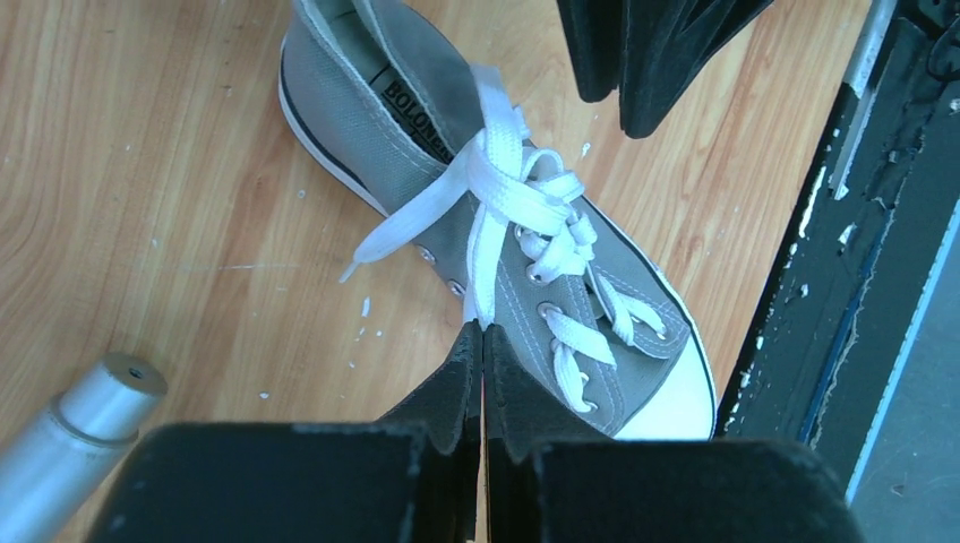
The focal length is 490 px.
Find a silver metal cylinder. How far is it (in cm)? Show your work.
Location: (68, 447)
Edges: (35, 419), (104, 477)
Size in pixels = √((104 - 35)² + (477 - 419)²) = 90 px
Real size ≈ 3.0 cm
Depth = focal length × real size / size in pixels = 490 × 3.0 / 90 = 16.3 cm
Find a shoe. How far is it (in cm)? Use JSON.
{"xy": [404, 118], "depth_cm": 15.3}
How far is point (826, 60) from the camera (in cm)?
27.0
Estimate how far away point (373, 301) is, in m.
0.214
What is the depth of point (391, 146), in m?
0.151
